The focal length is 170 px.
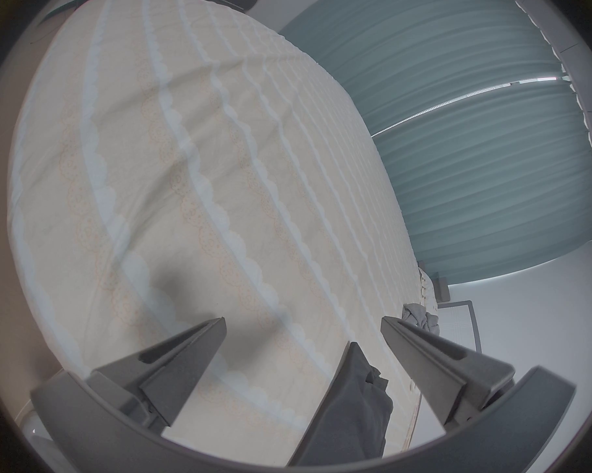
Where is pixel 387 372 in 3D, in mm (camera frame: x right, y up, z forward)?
(244, -366, 340)

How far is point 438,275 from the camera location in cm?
145.3

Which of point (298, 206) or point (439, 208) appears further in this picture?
point (439, 208)

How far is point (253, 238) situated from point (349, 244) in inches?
8.04

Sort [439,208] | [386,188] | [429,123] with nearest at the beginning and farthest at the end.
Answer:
[386,188] < [429,123] < [439,208]

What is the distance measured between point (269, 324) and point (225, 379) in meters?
0.062

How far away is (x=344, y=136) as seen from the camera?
0.481m

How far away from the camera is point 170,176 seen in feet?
0.357

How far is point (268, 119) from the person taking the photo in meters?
0.214

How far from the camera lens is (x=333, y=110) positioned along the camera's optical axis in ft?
1.589

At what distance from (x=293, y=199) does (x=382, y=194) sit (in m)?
0.630

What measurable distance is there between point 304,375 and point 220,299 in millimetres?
134

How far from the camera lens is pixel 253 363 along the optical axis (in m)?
0.123

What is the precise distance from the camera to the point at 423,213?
131.7 centimetres

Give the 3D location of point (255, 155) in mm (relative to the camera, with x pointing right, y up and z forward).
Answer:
(-48, 95, 184)

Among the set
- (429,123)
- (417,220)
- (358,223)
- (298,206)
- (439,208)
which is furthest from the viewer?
(417,220)

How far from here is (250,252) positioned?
0.505 ft

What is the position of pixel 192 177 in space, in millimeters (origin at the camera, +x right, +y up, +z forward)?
(-86, 49, 125)

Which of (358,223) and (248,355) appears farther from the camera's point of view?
(358,223)

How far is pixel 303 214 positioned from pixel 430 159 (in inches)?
60.65

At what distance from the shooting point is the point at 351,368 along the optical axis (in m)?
0.200

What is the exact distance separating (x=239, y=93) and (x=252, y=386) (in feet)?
1.097

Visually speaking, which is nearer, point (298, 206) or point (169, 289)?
point (169, 289)
